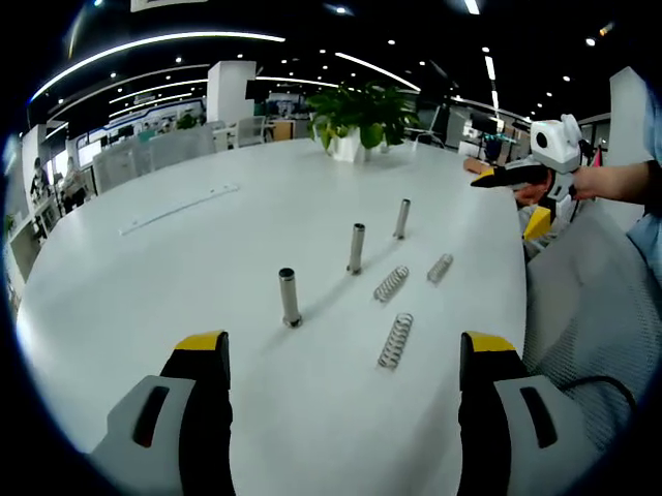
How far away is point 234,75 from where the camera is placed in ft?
10.72

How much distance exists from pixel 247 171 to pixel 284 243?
0.41 metres

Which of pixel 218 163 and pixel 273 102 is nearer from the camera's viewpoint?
pixel 218 163

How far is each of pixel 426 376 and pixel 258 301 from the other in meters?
0.17

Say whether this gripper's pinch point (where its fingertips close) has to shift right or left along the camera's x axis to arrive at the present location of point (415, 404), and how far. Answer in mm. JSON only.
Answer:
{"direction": "right", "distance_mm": 51}

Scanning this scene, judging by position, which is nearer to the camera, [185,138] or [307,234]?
[307,234]

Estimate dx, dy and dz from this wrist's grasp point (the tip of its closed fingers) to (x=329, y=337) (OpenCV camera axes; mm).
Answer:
(-13, 22, 54)

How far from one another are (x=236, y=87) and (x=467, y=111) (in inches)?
222.67

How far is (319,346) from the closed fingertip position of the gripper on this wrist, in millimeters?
57

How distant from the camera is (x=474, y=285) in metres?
0.23

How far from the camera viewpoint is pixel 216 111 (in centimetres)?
342.1

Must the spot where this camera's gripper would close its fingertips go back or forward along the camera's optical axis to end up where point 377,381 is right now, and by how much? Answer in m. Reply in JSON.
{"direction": "forward", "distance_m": 0.021}

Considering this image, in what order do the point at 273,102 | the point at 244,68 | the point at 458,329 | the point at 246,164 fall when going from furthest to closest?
1. the point at 273,102
2. the point at 244,68
3. the point at 246,164
4. the point at 458,329

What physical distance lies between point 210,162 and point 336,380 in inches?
33.34

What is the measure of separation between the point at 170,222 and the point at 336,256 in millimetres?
312

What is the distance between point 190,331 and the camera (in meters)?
0.15

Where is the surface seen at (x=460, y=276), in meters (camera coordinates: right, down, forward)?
(0.151, 0.044, 0.244)

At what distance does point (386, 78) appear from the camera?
4734mm

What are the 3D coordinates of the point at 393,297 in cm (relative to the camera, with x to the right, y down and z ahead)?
(5.4, 5.7, 21.3)

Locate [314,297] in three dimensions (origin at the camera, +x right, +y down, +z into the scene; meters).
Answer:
(-0.025, 0.054, 0.207)

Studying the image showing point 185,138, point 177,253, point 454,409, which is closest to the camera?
point 454,409

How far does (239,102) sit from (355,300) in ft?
16.62

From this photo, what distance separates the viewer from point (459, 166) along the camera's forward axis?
94.0 cm

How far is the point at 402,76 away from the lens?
453.8 cm

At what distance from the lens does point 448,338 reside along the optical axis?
0.17 meters

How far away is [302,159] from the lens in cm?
70.6

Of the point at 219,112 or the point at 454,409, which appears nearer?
the point at 454,409
